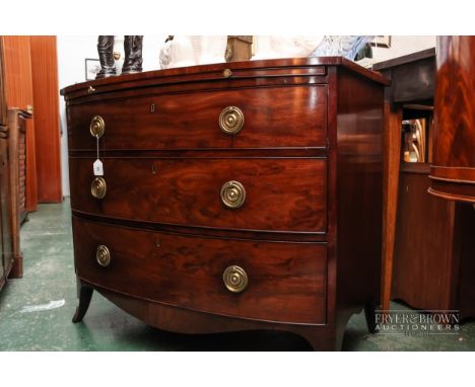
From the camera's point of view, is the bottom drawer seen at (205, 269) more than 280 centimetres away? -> no
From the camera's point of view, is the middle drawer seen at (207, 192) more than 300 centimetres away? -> no
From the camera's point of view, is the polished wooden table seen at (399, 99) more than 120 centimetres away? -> yes
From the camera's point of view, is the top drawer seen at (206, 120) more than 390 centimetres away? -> no
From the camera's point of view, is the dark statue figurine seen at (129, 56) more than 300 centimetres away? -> no
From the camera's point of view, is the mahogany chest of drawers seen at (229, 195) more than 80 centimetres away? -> yes
